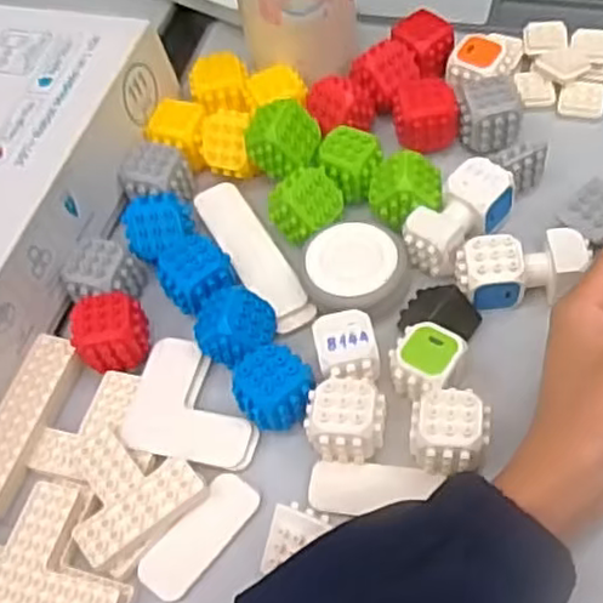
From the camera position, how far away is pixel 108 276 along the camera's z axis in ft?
1.43

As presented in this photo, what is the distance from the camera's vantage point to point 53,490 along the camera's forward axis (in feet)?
1.24

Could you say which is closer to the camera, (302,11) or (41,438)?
(41,438)

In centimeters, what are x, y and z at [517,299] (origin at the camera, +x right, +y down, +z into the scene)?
(11.5, 0.0, 41.8)

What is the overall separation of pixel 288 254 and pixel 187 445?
13.0 centimetres

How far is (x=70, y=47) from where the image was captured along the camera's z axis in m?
0.50

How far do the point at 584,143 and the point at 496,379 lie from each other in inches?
6.81

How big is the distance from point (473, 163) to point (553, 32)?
0.489ft

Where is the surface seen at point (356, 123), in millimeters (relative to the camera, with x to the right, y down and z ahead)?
(34, -105, 496)

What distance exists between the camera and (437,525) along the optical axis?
0.31m

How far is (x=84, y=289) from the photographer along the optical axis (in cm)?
43.7

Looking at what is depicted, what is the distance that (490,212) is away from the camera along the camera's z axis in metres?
0.45

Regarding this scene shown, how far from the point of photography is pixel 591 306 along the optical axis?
330mm

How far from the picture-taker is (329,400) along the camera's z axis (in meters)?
0.37

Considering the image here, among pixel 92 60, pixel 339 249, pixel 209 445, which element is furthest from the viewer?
pixel 92 60

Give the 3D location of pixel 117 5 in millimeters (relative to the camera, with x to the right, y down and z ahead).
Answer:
(-132, -210, 619)

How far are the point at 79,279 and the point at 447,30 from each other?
278 mm

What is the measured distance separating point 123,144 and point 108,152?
0.01 meters

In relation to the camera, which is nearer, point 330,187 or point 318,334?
point 318,334

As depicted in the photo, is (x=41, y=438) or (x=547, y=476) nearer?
(x=547, y=476)

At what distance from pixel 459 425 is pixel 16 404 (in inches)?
8.97

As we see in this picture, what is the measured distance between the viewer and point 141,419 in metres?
0.40

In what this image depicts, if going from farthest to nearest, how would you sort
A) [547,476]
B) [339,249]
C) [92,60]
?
[92,60] > [339,249] > [547,476]
